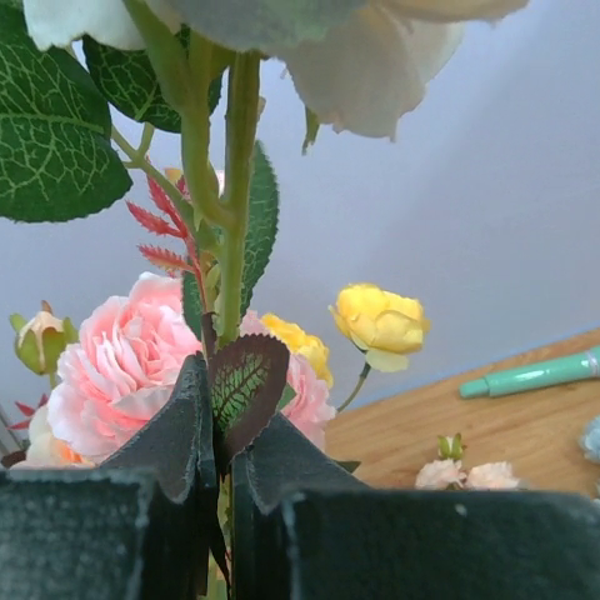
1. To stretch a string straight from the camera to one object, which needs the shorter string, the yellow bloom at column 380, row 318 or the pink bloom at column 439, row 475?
the yellow bloom
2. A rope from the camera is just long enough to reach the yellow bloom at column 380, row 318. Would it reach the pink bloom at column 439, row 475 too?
no
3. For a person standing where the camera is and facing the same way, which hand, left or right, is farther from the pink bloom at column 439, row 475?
left
